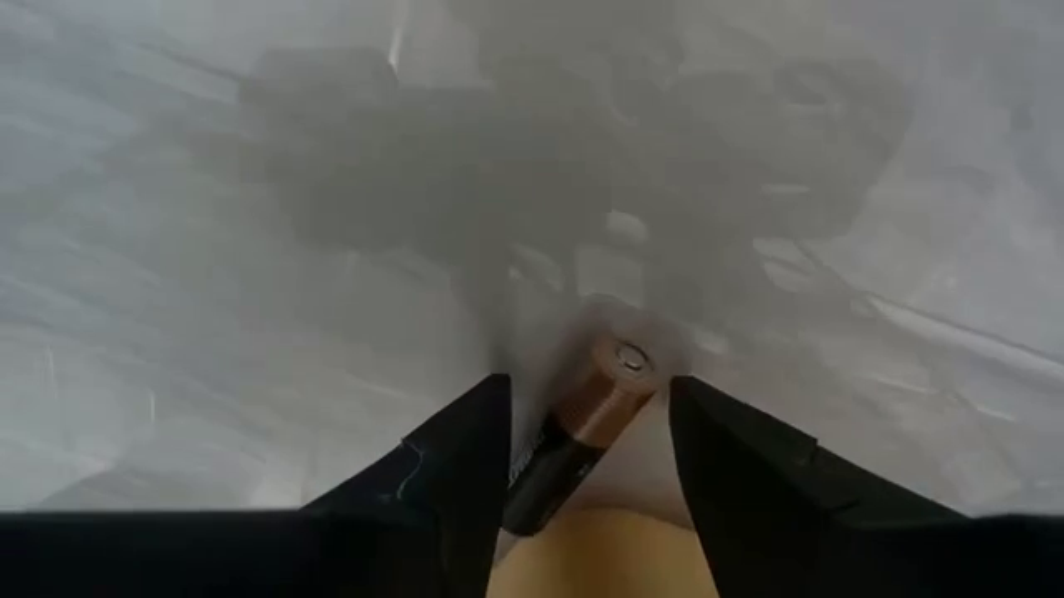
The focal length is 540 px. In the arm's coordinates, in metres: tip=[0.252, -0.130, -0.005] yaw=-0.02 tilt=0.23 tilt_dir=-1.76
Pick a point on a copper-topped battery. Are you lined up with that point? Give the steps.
Copper-topped battery: at (571, 436)
Going straight down, the gripper lands at: (589, 394)
Gap right in the image ≈ -0.003 m
Gap up in the image ≈ -0.003 m
Image right, in the arm's axes = (cos(yaw), sin(yaw)) = (cos(-0.02), sin(-0.02)) = (1.000, -0.020)
Image up, in the arm's axes = (-sin(yaw), cos(yaw)) = (0.020, 1.000)
Move = gap right × image right + gap up × image up = -0.003 × (1.000, -0.020) + (-0.003) × (0.020, 1.000) = (-0.003, -0.003) m
Goal = tip + move = (0.252, -0.130) + (-0.003, -0.003) = (0.249, -0.133) m
Distance to move = √((-0.003)² + (-0.003)²) = 0.004 m
Lined up (within 0.02 m)? 0.004 < 0.02, so yes
